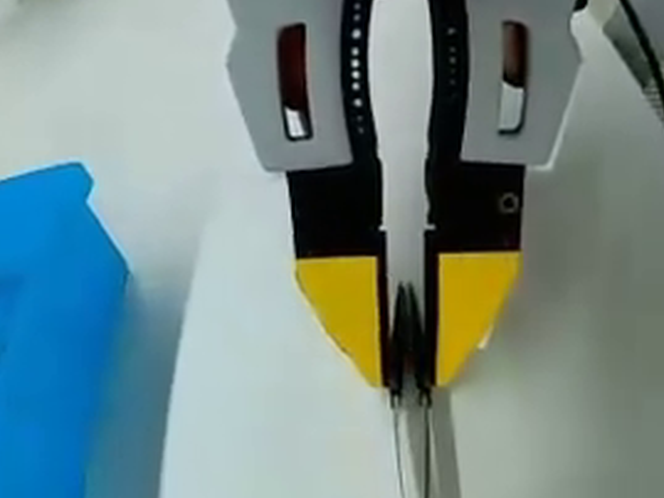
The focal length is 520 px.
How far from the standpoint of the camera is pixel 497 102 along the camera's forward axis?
0.110m

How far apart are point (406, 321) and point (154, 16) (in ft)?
1.109

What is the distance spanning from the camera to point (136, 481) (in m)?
0.148

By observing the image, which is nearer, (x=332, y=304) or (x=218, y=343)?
(x=332, y=304)

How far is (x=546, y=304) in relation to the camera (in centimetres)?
16.3

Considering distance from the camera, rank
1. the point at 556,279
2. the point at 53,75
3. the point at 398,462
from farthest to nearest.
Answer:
the point at 53,75, the point at 556,279, the point at 398,462

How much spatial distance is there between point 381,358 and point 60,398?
0.331 feet

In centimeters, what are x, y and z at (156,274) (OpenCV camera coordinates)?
(-7.0, 0.9, 19.9)

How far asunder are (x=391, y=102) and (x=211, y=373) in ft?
0.490

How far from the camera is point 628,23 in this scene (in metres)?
0.263

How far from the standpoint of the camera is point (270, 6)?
106mm

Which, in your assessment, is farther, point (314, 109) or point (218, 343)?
point (218, 343)

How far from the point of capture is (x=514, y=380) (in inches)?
5.85

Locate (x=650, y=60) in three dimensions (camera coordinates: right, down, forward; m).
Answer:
(0.179, -0.118, 0.250)

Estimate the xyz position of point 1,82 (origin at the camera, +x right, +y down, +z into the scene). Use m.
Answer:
(-0.288, -0.150, 0.369)

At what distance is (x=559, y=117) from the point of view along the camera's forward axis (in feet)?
0.359

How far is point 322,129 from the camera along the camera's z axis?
0.117m

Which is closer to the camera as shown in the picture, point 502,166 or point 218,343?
point 502,166

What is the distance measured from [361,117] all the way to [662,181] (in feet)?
0.491

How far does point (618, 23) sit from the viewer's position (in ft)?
0.885

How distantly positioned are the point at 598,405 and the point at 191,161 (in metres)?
0.199

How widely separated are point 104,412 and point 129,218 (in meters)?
0.091

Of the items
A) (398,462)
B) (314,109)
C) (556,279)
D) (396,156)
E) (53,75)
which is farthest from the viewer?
(53,75)
